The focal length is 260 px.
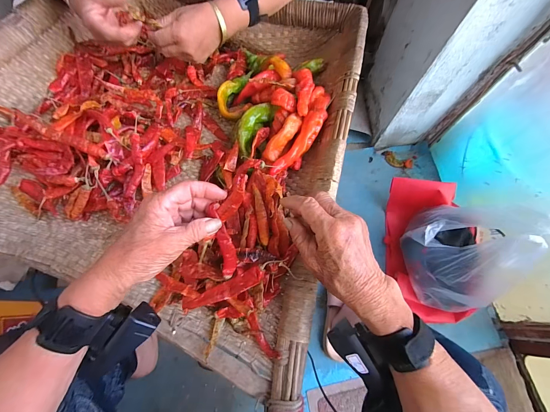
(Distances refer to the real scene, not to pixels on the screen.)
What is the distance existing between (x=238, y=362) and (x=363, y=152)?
858 mm

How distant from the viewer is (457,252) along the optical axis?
55.4 centimetres

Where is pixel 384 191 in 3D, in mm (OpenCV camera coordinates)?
(388, -50, 921)

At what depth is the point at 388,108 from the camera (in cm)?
85.7

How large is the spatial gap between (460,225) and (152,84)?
2.407 feet

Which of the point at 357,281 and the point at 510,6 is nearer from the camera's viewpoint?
the point at 357,281

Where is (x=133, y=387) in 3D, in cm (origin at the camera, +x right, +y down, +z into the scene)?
(-33.0, 42.6, 60.6)

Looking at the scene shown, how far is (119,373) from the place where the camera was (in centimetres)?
35.8

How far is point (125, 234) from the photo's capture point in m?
0.237

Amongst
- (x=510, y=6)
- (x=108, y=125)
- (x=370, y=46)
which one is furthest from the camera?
(x=370, y=46)

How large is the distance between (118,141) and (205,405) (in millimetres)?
629

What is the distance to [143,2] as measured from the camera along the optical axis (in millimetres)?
567

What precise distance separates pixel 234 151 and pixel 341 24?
0.326 metres

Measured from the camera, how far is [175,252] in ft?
0.814

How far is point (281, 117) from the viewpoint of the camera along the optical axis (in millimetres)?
405

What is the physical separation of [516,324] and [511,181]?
0.392 meters

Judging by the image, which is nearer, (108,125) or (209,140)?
(108,125)

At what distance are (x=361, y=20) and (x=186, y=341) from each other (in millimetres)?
564

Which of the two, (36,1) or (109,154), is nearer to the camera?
(109,154)

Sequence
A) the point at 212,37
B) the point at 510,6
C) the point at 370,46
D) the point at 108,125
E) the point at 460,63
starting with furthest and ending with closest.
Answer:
the point at 370,46
the point at 460,63
the point at 510,6
the point at 212,37
the point at 108,125

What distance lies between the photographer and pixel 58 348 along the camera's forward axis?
8.50 inches

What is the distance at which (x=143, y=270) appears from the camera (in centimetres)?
23.5

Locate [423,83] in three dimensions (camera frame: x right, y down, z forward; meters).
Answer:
(0.406, -0.337, 0.708)
